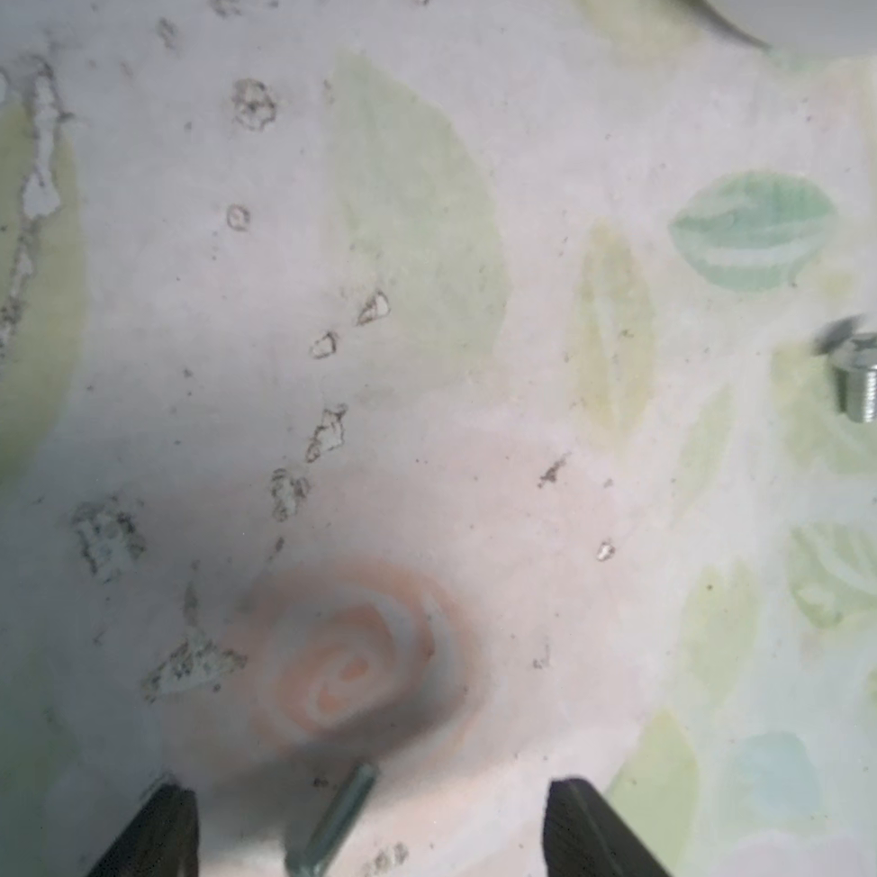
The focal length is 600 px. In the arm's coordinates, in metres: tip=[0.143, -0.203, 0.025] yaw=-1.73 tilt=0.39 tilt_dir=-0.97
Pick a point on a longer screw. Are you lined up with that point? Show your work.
Longer screw: pixel (305, 865)
Where the gripper would land: (351, 728)
Error right in the image ≈ -0.009 m
Error up in the image ≈ -0.024 m
Image right, in the arm's axes = (cos(yaw), sin(yaw)) = (cos(-1.73), sin(-1.73)) = (-0.159, -0.987)
Image up, in the arm's axes = (-sin(yaw), cos(yaw)) = (0.987, -0.159)
Move = error right × image right + error up × image up = -0.009 × (-0.159, -0.987) + (-0.024) × (0.987, -0.159) = (-0.022, 0.013) m
Goal = tip + move = (0.143, -0.203) + (-0.022, 0.013) = (0.121, -0.190) m
Length of the move = √((-0.022)² + 0.013²) = 0.026 m
Lined up (within 0.02 m)? 0.026 ≥ 0.02, so no
